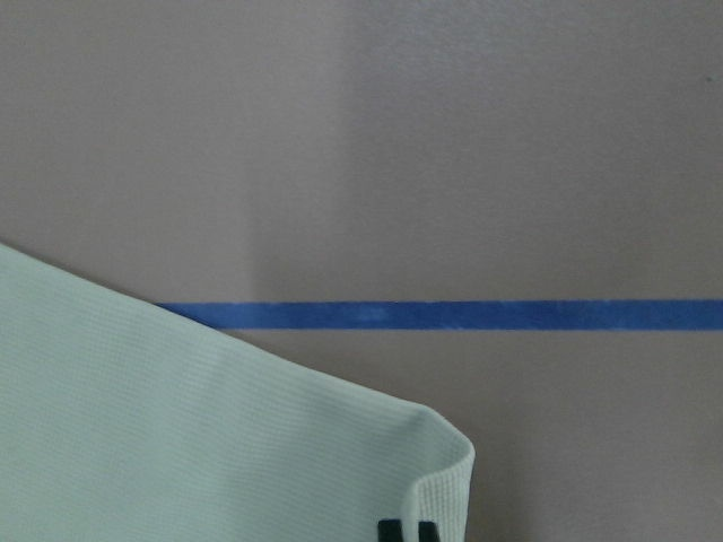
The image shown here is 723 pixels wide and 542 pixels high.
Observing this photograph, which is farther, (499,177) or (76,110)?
(76,110)

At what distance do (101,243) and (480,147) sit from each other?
0.15 m

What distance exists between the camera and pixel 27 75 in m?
0.20

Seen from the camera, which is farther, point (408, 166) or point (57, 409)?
point (57, 409)

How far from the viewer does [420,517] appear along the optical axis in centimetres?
14.5

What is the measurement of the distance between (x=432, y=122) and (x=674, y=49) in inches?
3.02

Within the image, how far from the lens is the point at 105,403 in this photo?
0.21m

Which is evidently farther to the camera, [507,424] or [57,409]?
[57,409]

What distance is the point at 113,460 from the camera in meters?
0.21

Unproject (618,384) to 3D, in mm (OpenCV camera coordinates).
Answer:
(84, 38, 172)

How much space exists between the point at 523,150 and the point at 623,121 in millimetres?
31

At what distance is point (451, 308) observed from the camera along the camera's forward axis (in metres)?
0.18

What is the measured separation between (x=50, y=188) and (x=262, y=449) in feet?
0.43

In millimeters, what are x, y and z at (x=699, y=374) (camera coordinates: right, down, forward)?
(108, 34, 167)

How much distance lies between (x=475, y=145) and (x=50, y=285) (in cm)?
17.1

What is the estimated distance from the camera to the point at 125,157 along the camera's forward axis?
197 mm

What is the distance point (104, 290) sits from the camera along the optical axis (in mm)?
203

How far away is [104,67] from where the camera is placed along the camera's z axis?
19.5cm

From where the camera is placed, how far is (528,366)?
6.96 inches

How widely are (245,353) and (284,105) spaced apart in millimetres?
90

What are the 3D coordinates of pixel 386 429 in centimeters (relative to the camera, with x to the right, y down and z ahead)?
(0.8, 5.5, 17.9)
